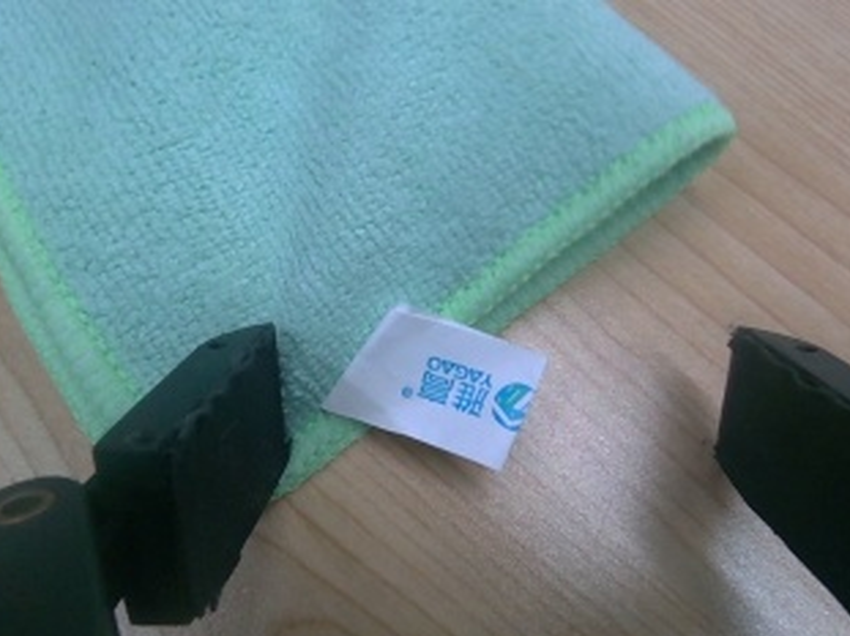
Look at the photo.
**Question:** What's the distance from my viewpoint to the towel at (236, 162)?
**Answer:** Around 4.0 inches.

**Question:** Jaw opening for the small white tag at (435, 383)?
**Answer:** Around 1.1 inches.

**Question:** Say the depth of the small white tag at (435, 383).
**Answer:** Around 3.5 inches.

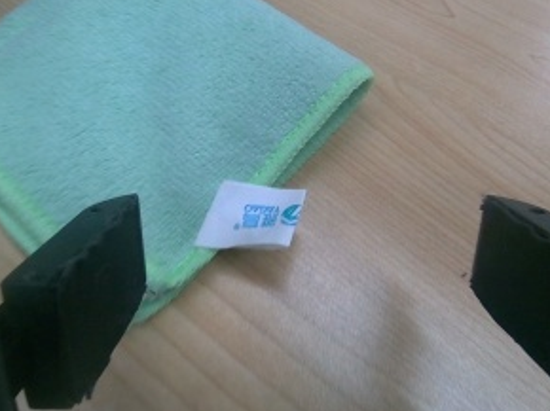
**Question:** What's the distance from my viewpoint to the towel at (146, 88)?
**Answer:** Around 6.0 inches.

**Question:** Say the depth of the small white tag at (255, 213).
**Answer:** Around 5.0 inches.

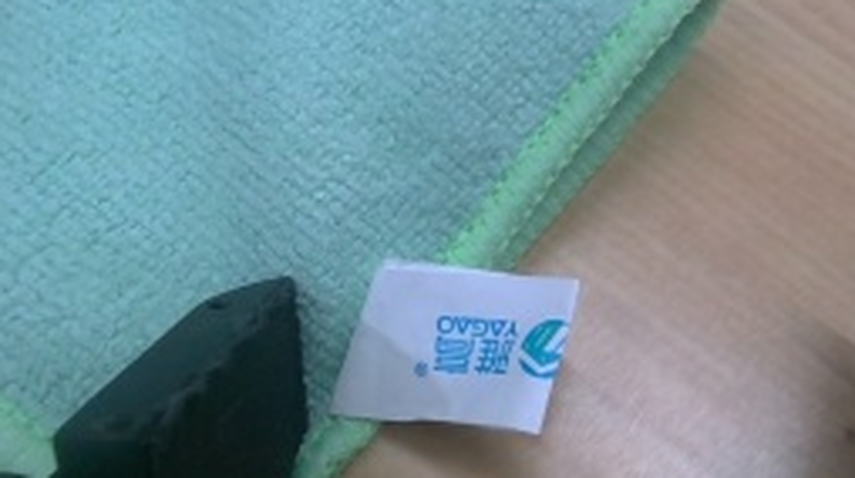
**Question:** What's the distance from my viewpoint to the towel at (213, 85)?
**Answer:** Around 4.0 inches.

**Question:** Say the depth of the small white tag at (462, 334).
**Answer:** Around 3.5 inches.

